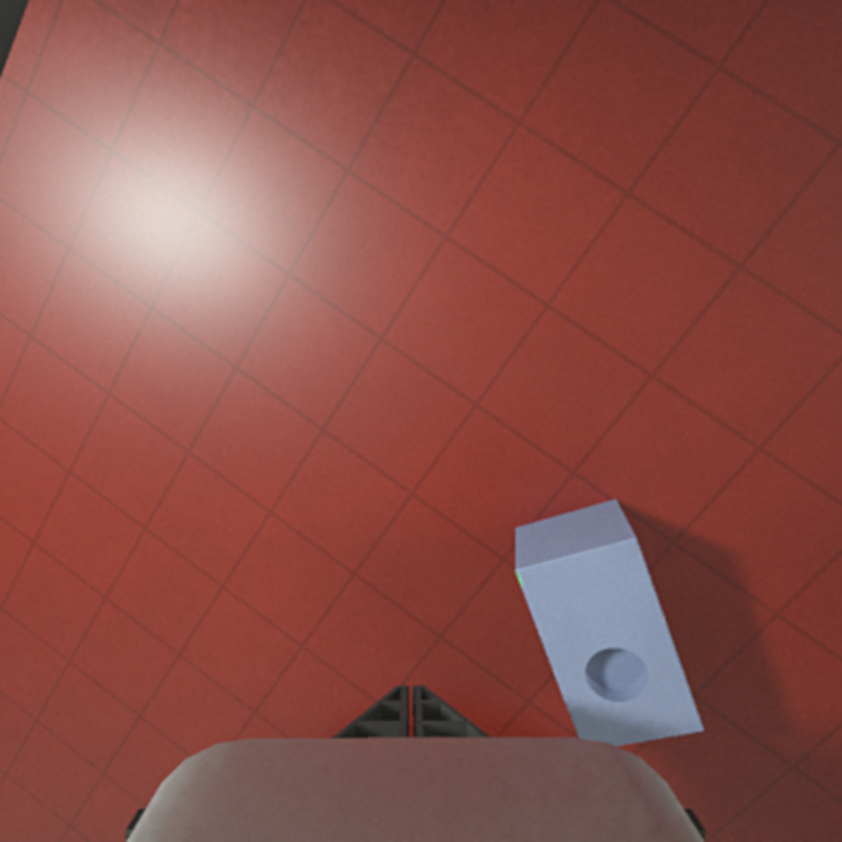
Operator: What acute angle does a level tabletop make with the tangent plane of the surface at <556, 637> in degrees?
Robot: 0°
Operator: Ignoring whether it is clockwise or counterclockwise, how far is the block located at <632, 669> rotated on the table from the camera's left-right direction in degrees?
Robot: 69°
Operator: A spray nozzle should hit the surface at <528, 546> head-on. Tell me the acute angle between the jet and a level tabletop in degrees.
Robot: 0°
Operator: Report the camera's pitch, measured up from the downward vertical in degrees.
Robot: 14°
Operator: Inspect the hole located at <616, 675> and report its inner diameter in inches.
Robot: 0.7 inches
